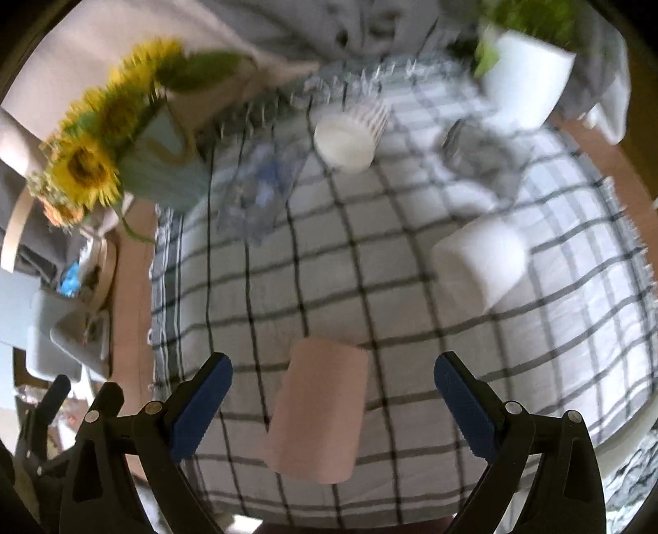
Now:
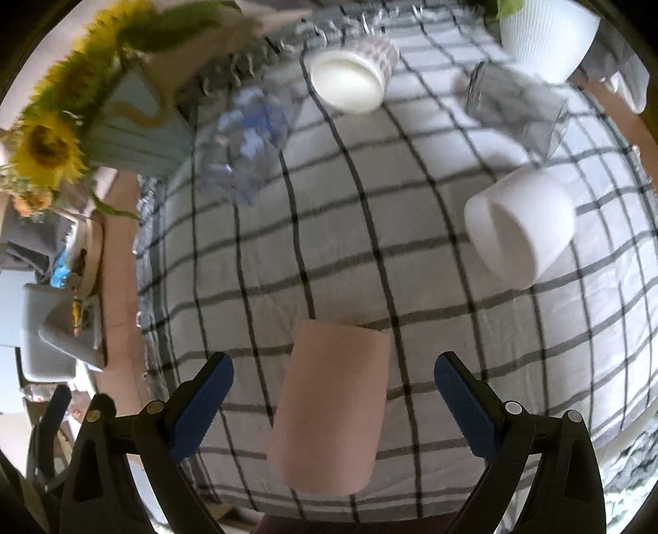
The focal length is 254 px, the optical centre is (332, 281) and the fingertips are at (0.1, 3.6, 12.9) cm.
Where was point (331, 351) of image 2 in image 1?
[320, 362]
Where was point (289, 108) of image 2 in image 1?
[295, 163]
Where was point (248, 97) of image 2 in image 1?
[261, 153]
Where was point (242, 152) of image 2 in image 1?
[254, 200]
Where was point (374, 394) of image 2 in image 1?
[357, 402]
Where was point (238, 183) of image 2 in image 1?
[249, 226]
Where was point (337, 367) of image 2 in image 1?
[324, 373]
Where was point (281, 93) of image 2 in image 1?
[289, 148]
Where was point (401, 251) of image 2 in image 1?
[382, 288]
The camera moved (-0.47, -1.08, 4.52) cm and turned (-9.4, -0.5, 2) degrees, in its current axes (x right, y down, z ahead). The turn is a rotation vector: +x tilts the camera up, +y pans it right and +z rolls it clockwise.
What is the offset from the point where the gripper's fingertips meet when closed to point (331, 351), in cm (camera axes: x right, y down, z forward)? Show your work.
Same point in image 1: (320, 362)
Lens distortion: small
Corrected for the turn = (320, 362) rotated by (9.4, 0.5, -2) degrees = (325, 318)
Disparity in y = 318 - 351 = -33 px
Pixels from centre = 318 - 281 = 37 px
Depth = (focal length × move down - pixels from centre × move ahead) / disparity = (254 × (-1.08) - 37 × 4.52) / (-33) = (-274.32 - 167.24) / (-33) = -441.56 / (-33) = 13.4 cm
Right of the camera = (x - centre x) × depth / focal length = (331 - 332) × 13.4 / 254 = -0.1 cm
Down from the camera = (y - centre y) × depth / focal length = (351 - 281) × 13.4 / 254 = 3.7 cm
Offset = (right, down, depth) - fingertips = (-0.1, 3.7, 13.4) - (0.1, 3.6, 12.9) = (-0.2, 0.1, 0.5) cm
Between the fingers? yes
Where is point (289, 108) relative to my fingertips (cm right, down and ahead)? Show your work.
Same point in image 1: (295, 163)
Lens distortion: too large to triangulate
Depth by eye ≈ 19.9 cm
Right of the camera ≈ -4.1 cm
Down from the camera ≈ -16.6 cm
Offset = (right, down, depth) - fingertips = (-4.1, -16.6, 19.9) - (0.1, 3.6, 12.9) = (-4.2, -20.2, 7.0) cm
Between the fingers? no
